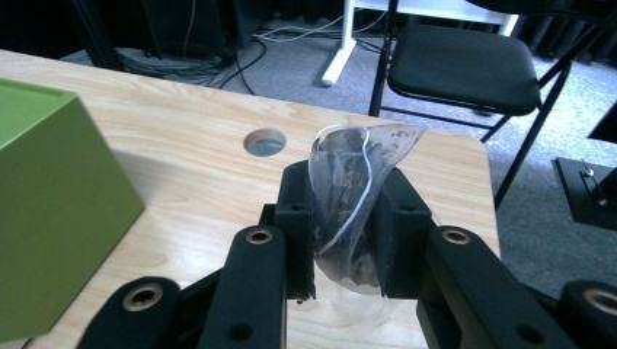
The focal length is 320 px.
* **distance camera to the spot at pixel [531, 151]:** 125.5cm
* **camera depth of the spot at pixel [88, 210]:** 23.9cm
* **the spot at pixel [482, 179] distance to camera:** 33.4cm
* **deeper object, the spot at pixel [136, 93] vs the spot at pixel [544, 160]:** the spot at pixel [544, 160]
